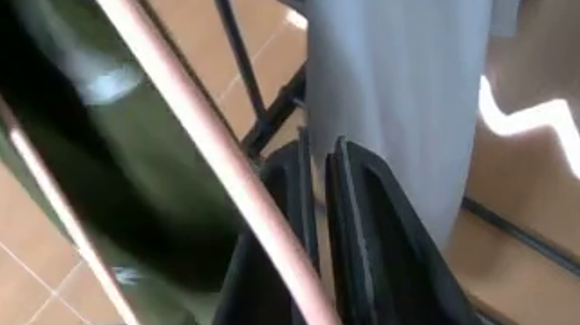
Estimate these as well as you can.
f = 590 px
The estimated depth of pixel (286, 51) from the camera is 129.0 cm.
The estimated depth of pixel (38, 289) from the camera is 116.6 cm.
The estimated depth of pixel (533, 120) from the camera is 110.9 cm.
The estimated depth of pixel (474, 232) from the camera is 106.3 cm.
